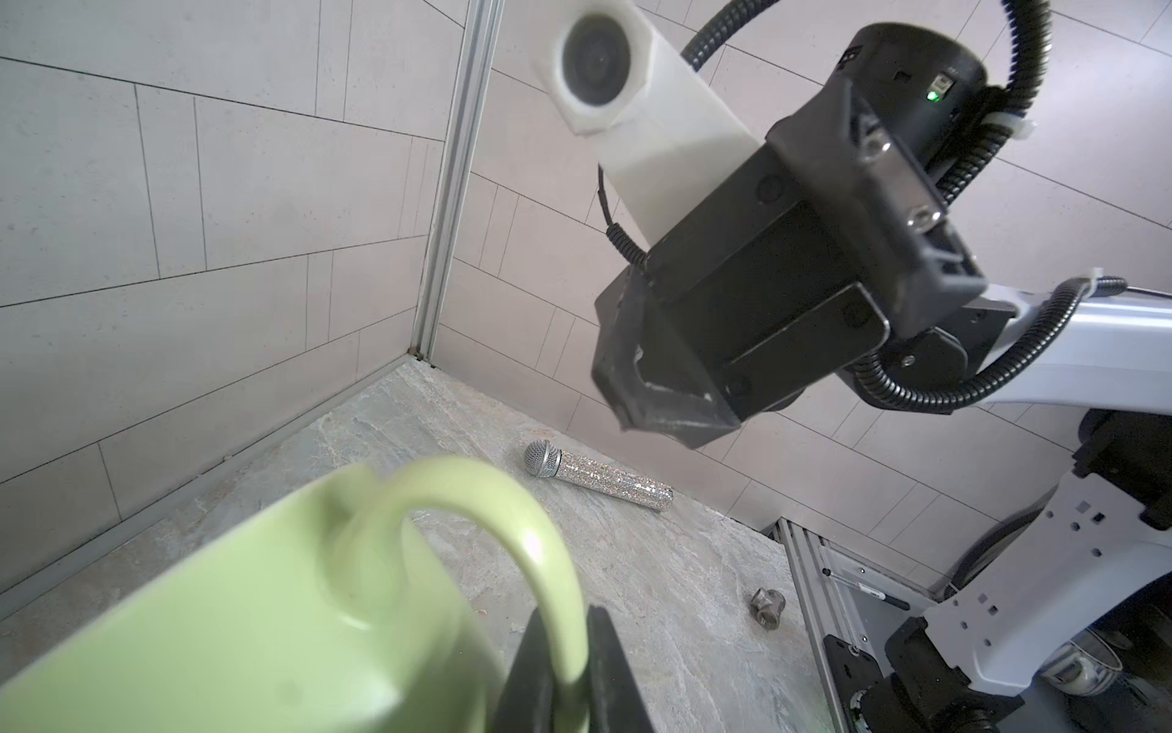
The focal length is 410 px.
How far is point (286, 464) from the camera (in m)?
0.460
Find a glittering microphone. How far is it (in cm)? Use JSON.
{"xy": [547, 462], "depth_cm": 56.7}
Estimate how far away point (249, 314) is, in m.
0.418
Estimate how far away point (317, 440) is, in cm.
50.2
